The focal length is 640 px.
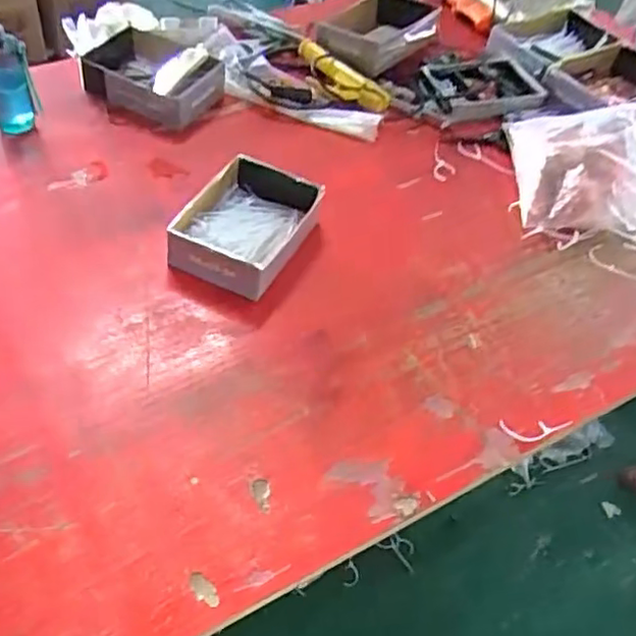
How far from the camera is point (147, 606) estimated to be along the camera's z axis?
26.00 inches

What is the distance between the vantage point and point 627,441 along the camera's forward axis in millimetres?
1968

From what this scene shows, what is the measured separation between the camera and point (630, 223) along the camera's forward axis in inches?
51.52

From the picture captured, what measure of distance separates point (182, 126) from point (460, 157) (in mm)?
556

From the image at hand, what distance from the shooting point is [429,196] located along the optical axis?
1.33 metres

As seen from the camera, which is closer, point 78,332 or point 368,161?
point 78,332

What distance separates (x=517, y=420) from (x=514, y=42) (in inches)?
43.95

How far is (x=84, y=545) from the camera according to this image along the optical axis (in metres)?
0.70

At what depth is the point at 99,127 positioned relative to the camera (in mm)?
1284

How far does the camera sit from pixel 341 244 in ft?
3.83

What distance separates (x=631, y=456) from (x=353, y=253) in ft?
4.11

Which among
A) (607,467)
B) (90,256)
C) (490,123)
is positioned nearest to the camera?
(90,256)

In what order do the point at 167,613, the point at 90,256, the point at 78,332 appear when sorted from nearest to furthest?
the point at 167,613 → the point at 78,332 → the point at 90,256

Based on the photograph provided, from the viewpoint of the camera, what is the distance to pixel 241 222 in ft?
3.72

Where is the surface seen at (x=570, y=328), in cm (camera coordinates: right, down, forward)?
(39.8, 3.0, 112.8)

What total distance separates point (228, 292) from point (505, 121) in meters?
0.76

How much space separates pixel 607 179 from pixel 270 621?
1124mm

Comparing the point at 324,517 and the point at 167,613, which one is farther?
the point at 324,517

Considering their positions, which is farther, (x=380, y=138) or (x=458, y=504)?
(x=458, y=504)

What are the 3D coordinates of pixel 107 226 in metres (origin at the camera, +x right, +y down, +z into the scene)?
(-0.385, -0.161, 1.165)

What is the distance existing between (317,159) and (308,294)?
371mm

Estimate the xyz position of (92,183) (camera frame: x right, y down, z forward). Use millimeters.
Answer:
(-421, -242, 1196)

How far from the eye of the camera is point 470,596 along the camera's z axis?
5.054 ft
